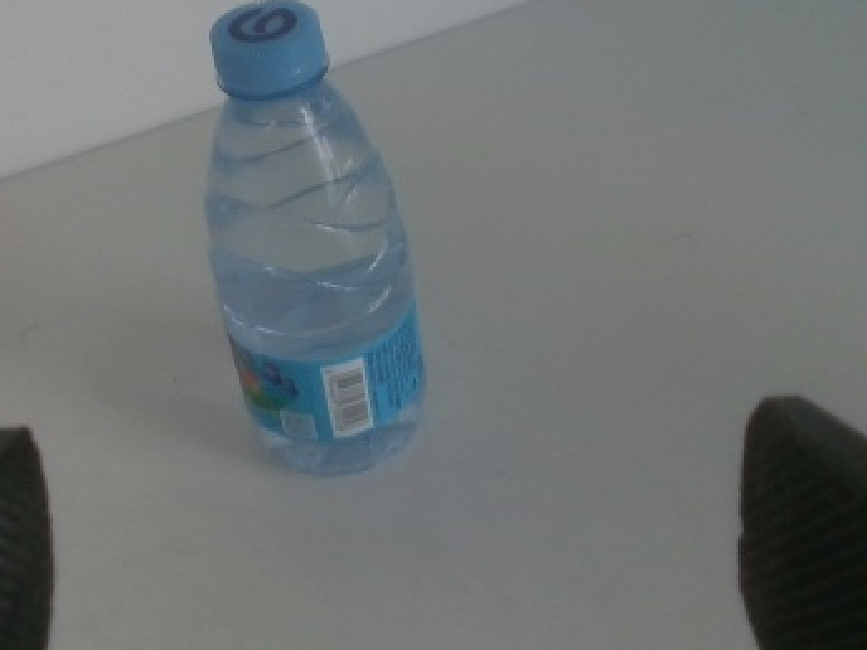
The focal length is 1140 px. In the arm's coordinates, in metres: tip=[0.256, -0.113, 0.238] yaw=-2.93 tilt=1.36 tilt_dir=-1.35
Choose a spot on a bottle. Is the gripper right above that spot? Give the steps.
Bottle: at (303, 220)
Spot straight below the gripper: below the image
Offset right in the image ≈ -0.030 m
Offset up in the image ≈ 0.197 m
Image right, in the arm's axes = (cos(yaw), sin(yaw)) = (cos(-2.93), sin(-2.93)) = (-0.978, -0.210)
Image up, in the arm's axes = (-sin(yaw), cos(yaw)) = (0.210, -0.978)
Move = offset right × image right + offset up × image up = -0.030 × (-0.978, -0.210) + 0.197 × (0.210, -0.978) = (0.071, -0.186) m
Target = tip + move = (0.256, -0.113) + (0.071, -0.186) = (0.327, -0.299) m
Length of the move = √(0.071² + (-0.186)²) = 0.199 m
Lined up (within 0.02 m)? 0.199 ≥ 0.02, so no
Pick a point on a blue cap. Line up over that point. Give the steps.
Blue cap: at (270, 54)
Spot straight below the gripper: below the image
Offset right in the image ≈ -0.034 m
Offset up in the image ≈ 0.206 m
Image right, in the arm's axes = (cos(yaw), sin(yaw)) = (cos(-2.93), sin(-2.93)) = (-0.978, -0.210)
Image up, in the arm's axes = (-sin(yaw), cos(yaw)) = (0.210, -0.978)
Move = offset right × image right + offset up × image up = -0.034 × (-0.978, -0.210) + 0.206 × (0.210, -0.978) = (0.077, -0.194) m
Target = tip + move = (0.256, -0.113) + (0.077, -0.194) = (0.333, -0.307) m
Length of the move = √(0.077² + (-0.194)²) = 0.209 m
Already lined up (within 0.02 m)? 0.209 ≥ 0.02, so no
